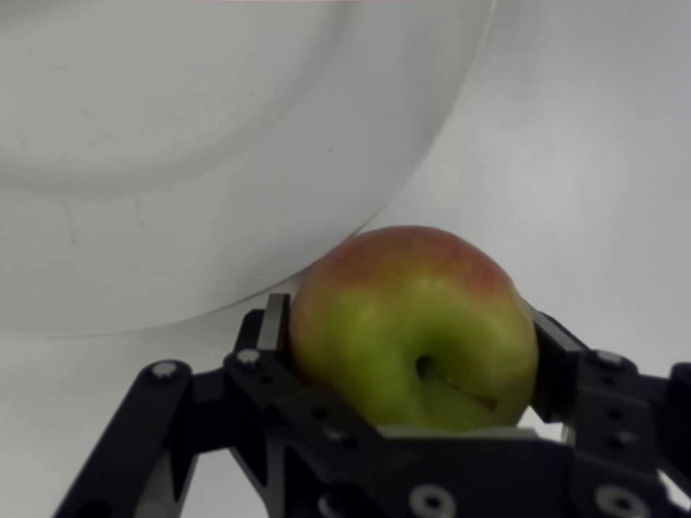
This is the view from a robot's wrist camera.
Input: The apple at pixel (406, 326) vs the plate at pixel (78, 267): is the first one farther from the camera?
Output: no
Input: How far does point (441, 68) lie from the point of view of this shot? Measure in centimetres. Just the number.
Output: 19.7
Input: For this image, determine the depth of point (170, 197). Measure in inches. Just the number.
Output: 6.9
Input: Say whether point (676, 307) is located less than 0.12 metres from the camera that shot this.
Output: no
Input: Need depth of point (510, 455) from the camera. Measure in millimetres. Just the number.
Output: 99
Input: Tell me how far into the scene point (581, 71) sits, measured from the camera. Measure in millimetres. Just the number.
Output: 217
